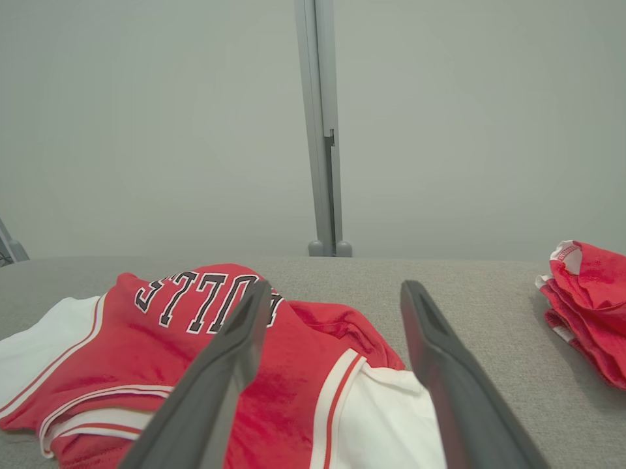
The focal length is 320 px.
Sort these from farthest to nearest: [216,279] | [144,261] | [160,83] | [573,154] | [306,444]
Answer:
[160,83] → [573,154] → [144,261] → [216,279] → [306,444]

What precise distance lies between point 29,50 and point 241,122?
519 mm

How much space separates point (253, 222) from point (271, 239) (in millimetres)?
63

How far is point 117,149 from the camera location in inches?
32.67

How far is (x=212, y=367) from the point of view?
7.2 centimetres

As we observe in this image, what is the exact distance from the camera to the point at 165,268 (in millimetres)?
490

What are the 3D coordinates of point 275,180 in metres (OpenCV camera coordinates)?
(-0.090, -0.128, 0.783)

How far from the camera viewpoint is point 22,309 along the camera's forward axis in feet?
1.355

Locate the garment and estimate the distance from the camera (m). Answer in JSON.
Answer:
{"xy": [107, 355], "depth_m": 0.293}

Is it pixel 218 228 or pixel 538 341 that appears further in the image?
pixel 218 228

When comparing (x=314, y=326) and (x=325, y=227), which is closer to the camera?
(x=314, y=326)

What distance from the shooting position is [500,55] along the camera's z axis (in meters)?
0.580

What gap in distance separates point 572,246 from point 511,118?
1.273 ft

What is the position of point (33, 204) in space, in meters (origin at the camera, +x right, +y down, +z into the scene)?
(-0.812, -0.086, 0.961)

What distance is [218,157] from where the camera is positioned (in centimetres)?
78.6

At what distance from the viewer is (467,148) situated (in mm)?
658

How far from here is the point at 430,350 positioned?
0.258 ft

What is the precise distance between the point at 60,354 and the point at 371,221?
0.620 metres
